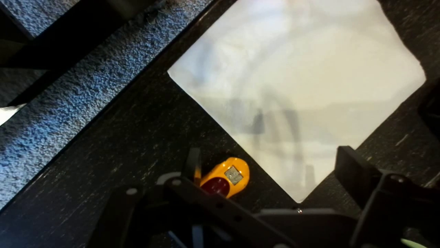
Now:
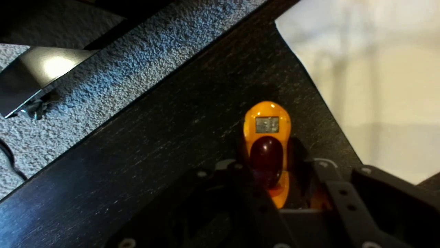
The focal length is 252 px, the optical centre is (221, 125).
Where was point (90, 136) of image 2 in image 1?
[8, 205]
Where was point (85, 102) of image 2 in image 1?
[21, 157]
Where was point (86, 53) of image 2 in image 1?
[12, 108]
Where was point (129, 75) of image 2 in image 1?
[66, 122]
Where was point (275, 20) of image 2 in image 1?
[168, 71]
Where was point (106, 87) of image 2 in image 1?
[43, 138]
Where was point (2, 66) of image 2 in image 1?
out of view
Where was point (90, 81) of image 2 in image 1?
[24, 134]
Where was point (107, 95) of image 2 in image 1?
[46, 145]
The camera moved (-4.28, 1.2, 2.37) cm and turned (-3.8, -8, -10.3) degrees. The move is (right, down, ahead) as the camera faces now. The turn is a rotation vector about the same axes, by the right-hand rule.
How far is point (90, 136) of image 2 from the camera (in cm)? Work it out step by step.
Match in image 1: (8, 205)
Lens distortion: small
Corrected for the turn = (8, 205) rotated by (3.8, 8, 10.3) degrees = (57, 148)
Shift in x = 57 − 90 = -33 px
Pixels from centre = 57 − 221 = -164 px
Depth = (focal length × move right − pixels from centre × move ahead) / shift = (252 × (-4.28) − (-164) × 2.37) / (-33) = (-1078.56 − (-388.68)) / (-33) = -689.88 / (-33) = 20.9 cm
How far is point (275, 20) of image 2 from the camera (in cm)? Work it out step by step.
Match in image 1: (168, 71)
Lens distortion: small
Corrected for the turn = (168, 71) rotated by (3.8, 8, 10.3) degrees = (215, 49)
Shift in x = 215 − 275 = -60 px
Pixels from centre = 215 − 221 = -6 px
Depth = (focal length × move right − pixels from centre × move ahead) / shift = (252 × (-4.28) − (-6) × 2.37) / (-60) = (-1078.56 − (-14.22)) / (-60) = -1064.34 / (-60) = 17.7 cm
